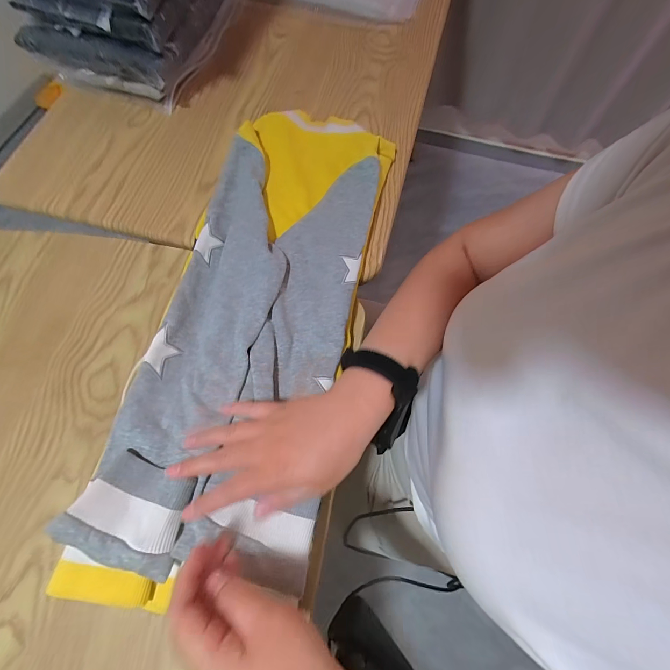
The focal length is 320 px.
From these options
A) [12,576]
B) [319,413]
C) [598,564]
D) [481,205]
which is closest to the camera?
[598,564]

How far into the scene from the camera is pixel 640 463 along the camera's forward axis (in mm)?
150

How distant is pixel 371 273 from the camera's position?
41.6 cm

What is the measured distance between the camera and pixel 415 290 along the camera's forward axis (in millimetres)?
311

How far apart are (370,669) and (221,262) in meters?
0.394

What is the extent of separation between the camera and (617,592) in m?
0.146

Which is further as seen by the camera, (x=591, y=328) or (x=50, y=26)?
(x=50, y=26)

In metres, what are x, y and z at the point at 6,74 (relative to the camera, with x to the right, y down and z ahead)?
(-1.002, -0.794, 0.988)

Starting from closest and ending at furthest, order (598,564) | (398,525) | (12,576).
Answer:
(598,564) < (12,576) < (398,525)

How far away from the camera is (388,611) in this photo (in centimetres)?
87.9

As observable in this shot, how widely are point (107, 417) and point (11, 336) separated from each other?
0.170m

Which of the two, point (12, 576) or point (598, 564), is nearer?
point (598, 564)

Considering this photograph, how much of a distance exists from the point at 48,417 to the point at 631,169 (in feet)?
1.838

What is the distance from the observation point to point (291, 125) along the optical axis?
0.464 m

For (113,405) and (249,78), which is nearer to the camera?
(113,405)

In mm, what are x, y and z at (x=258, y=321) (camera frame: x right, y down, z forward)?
(-84, -14, 355)

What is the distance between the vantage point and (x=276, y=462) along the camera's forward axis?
253 millimetres

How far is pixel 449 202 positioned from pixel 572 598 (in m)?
1.565

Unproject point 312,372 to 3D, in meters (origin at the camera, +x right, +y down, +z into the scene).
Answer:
(-0.024, 0.040, 0.349)

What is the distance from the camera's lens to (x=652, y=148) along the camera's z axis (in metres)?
0.188

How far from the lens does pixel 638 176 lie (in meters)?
0.191

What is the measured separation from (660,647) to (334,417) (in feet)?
0.645

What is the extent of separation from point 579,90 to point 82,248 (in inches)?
56.55
